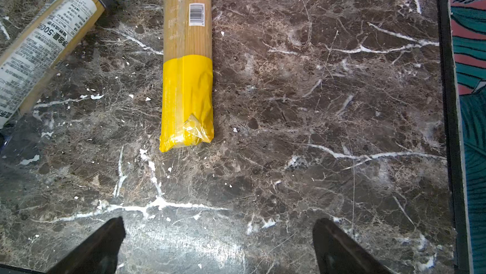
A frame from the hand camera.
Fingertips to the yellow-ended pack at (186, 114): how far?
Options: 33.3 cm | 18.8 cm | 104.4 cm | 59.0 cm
18.8 cm

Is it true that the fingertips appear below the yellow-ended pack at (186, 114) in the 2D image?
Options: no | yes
yes

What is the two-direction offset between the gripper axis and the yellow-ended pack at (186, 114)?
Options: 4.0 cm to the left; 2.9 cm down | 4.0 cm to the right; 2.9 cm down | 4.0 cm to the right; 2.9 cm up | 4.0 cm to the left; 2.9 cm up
4.0 cm to the left; 2.9 cm down

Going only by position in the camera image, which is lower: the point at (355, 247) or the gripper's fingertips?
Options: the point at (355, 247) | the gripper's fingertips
the point at (355, 247)

